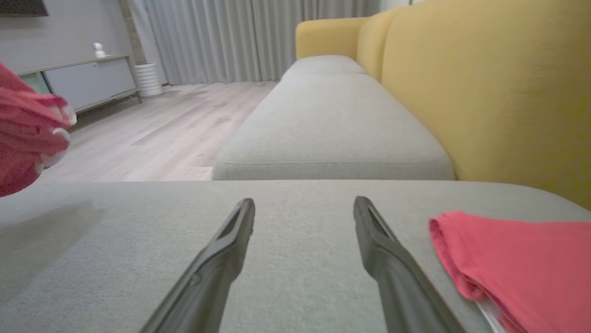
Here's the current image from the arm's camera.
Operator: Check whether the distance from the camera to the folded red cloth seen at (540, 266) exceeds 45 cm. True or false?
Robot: False
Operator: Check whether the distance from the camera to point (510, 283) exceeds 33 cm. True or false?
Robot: False
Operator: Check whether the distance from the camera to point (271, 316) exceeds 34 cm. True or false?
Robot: False
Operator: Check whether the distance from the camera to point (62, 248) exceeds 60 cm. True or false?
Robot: False
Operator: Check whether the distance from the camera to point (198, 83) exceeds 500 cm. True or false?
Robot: False
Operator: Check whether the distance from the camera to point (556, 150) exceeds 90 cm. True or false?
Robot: False
